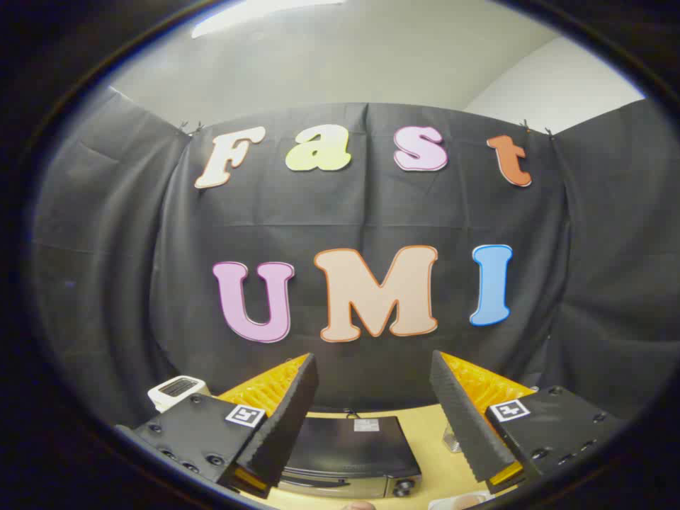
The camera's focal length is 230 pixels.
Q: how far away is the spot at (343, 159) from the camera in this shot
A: approximately 708 millimetres
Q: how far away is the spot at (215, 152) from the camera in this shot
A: approximately 757 millimetres
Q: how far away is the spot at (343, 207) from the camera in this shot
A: approximately 685 millimetres
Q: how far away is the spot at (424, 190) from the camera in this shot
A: approximately 670 millimetres
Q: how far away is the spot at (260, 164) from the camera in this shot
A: approximately 730 millimetres
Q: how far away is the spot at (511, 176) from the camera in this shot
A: approximately 659 millimetres
